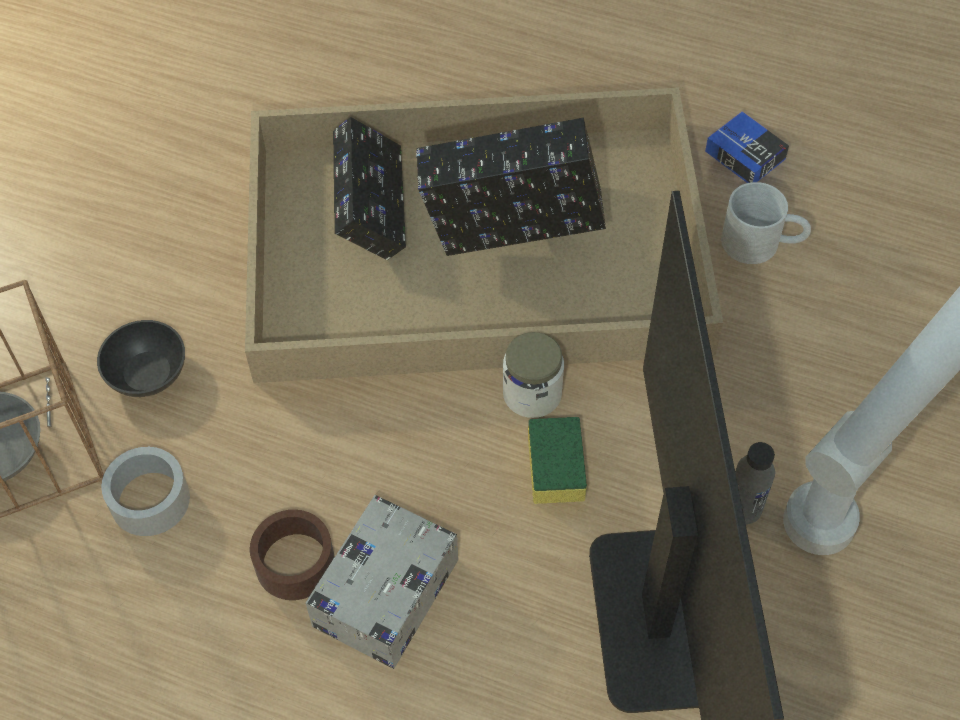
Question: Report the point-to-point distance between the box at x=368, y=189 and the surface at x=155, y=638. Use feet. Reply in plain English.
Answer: Straight-line distance, the box at x=368, y=189 to the surface at x=155, y=638: 2 ft.

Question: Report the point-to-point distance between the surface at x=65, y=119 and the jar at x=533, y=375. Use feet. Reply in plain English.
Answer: Straight-line distance, the surface at x=65, y=119 to the jar at x=533, y=375: 3 ft.

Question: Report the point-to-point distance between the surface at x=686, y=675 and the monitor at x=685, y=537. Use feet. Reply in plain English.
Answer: Straight-line distance, the surface at x=686, y=675 to the monitor at x=685, y=537: 1 ft.

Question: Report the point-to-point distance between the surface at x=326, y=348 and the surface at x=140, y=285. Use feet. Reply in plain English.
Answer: Straight-line distance, the surface at x=326, y=348 to the surface at x=140, y=285: 1 ft.

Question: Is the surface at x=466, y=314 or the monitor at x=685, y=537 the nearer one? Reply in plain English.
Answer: For the surface at x=466, y=314 versus the monitor at x=685, y=537, closer to the camera is the monitor at x=685, y=537.

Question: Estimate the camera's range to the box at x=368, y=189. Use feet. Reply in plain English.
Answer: From the viewpoint of this photo, the box at x=368, y=189 is 6 ft away.

